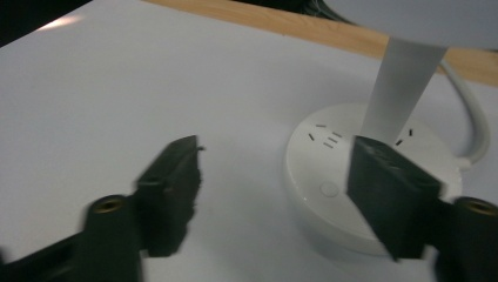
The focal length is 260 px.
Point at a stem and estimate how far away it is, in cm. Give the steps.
Location: (398, 93)
Edge pixels: (376, 82), (419, 96)
Size in the image = sqrt((419 - 376)**2 + (96 - 82)**2) = 45 px
Physical size ~ 2.1 cm
Depth = focal length * physical size / size in the image = 260 * 2.1 / 45 = 12.1 cm
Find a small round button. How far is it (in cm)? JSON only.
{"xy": [328, 189], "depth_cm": 17.0}
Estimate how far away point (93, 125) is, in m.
0.272
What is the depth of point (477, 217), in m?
0.060
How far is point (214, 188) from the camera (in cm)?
21.2
